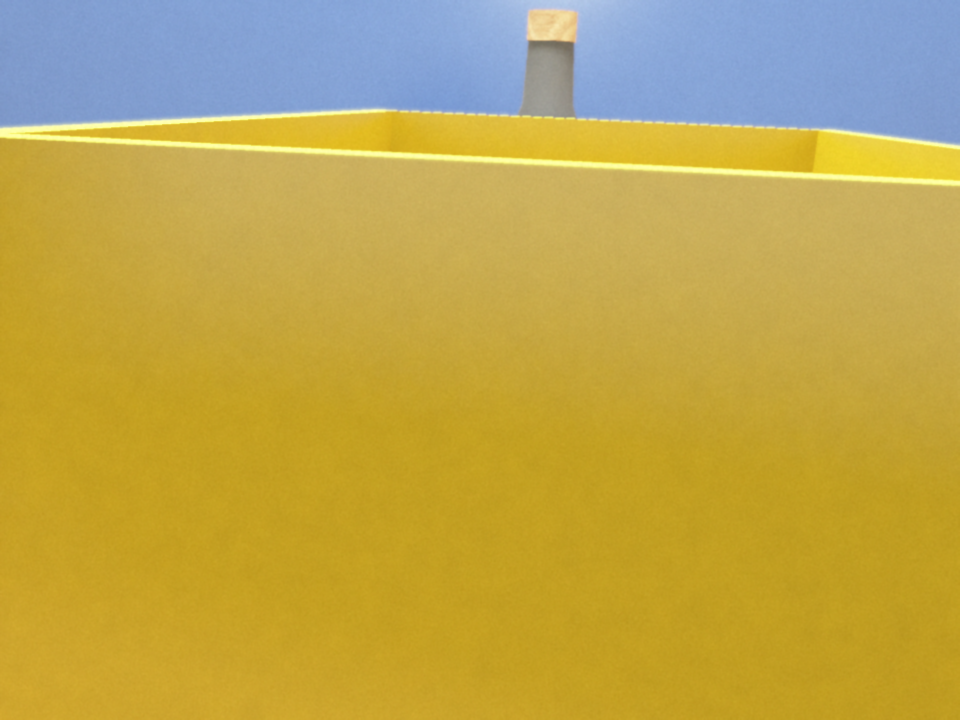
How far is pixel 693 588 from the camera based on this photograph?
174 mm

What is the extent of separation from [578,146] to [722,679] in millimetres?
381

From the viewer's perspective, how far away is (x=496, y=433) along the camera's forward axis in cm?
17.0

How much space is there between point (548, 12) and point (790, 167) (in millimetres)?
168

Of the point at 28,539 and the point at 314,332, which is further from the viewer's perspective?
the point at 28,539

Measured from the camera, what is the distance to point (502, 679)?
0.608ft

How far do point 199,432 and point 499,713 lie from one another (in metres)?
0.085

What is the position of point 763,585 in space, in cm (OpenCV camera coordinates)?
(5.5, 4.3, 17.3)

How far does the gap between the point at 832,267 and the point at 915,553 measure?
5.7 cm

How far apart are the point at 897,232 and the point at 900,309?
1.3cm

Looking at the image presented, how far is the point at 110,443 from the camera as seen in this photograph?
0.181 meters

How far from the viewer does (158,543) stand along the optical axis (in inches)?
7.31

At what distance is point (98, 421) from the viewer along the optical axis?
180mm

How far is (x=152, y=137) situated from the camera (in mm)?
236

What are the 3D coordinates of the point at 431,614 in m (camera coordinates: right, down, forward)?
(-0.010, 0.052, 0.183)

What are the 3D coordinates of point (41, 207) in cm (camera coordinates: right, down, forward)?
(-8.2, -2.9, 16.8)

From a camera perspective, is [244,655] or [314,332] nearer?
[314,332]

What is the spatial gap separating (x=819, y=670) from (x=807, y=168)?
384mm

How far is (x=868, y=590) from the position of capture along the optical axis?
0.170 meters

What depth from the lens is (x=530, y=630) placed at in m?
0.181
